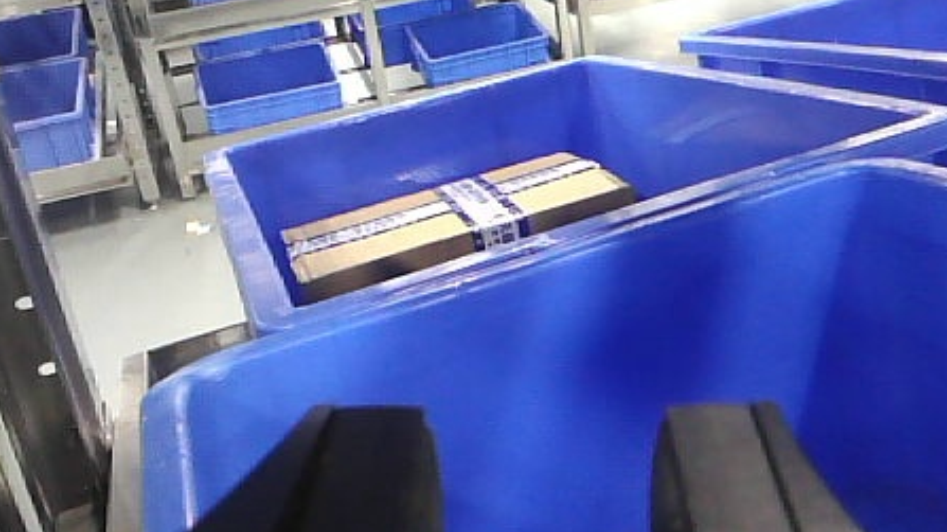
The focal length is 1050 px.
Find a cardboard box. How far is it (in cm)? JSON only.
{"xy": [359, 249], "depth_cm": 79.2}
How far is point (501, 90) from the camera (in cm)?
92.6
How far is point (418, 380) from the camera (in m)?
0.421
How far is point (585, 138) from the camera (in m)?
0.949
